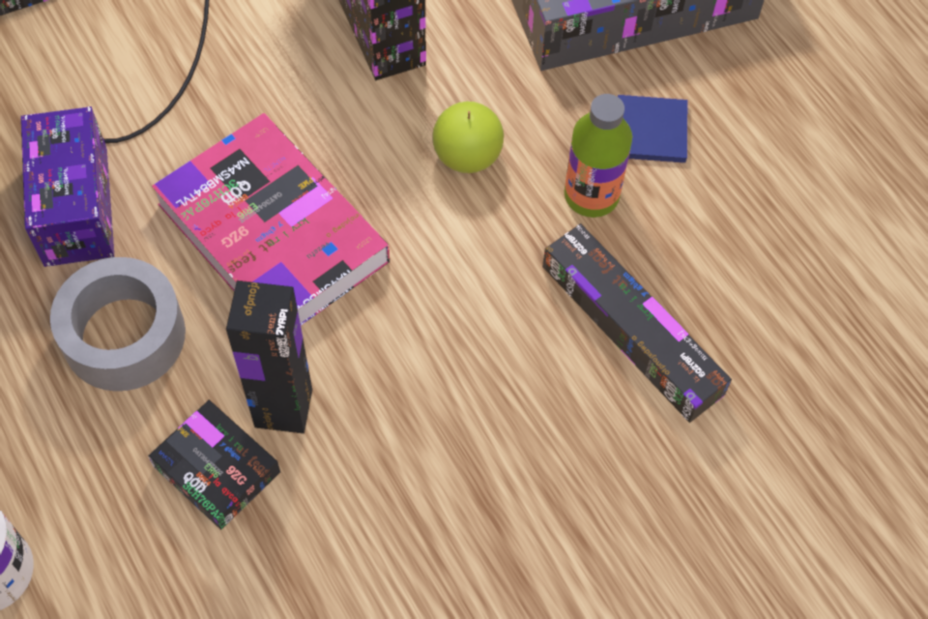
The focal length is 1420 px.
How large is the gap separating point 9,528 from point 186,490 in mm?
149

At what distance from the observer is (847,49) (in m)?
1.479

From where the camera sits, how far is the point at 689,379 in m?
1.259

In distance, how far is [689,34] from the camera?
1481 mm

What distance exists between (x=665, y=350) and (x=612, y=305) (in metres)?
0.065

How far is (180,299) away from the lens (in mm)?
1329

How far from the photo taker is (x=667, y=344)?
4.182ft

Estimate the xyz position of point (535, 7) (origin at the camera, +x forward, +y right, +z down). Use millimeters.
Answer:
(1413, 71, -301)

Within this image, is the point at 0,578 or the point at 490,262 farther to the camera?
the point at 490,262

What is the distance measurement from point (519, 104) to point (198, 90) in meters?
0.327

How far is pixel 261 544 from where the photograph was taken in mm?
1221

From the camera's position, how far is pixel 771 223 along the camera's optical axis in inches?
54.29

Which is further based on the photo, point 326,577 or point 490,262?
point 490,262

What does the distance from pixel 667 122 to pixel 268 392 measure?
1.653 ft

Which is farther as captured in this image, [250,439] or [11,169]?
[11,169]

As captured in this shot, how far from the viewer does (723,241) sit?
53.89 inches

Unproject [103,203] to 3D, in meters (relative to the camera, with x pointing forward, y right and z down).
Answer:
(1.329, -0.338, -0.099)
